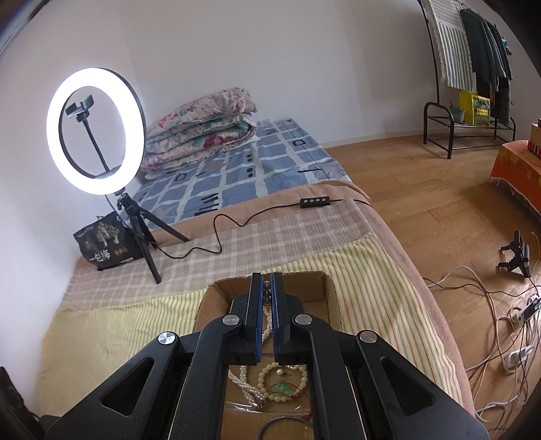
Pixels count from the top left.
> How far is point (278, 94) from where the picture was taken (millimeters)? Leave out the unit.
1257
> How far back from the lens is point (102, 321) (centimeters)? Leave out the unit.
33.1
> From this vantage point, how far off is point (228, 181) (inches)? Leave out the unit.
29.0
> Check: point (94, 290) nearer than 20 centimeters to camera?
Nope
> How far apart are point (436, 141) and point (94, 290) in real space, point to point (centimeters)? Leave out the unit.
219.6
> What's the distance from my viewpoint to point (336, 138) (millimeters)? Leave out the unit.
1474
